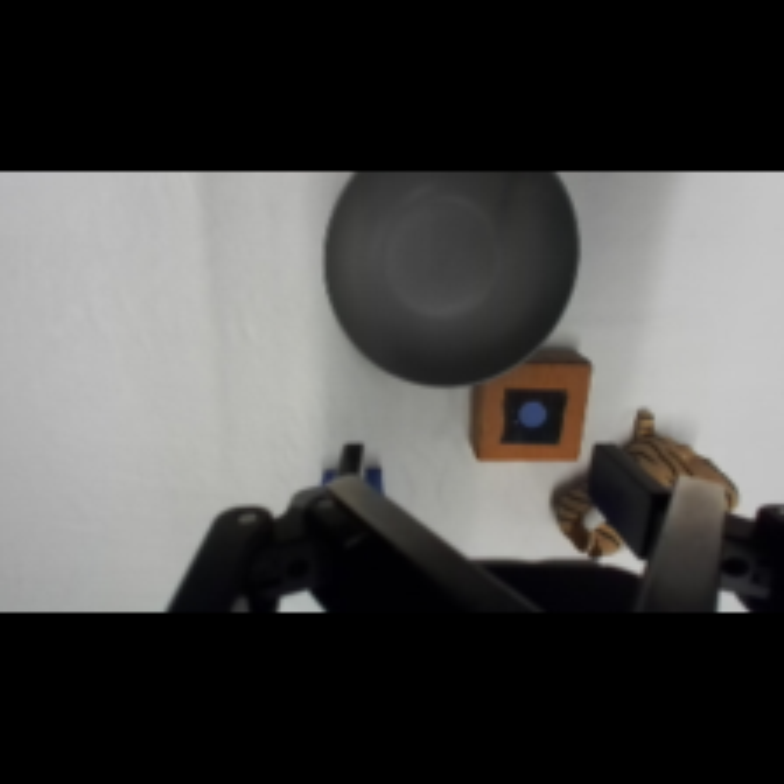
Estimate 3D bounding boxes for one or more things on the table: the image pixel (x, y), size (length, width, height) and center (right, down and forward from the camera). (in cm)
- dark gray bowl: [435, 278]; [17.8, 15.8, 5.6]; [4.2, -9.1, 33.5] cm

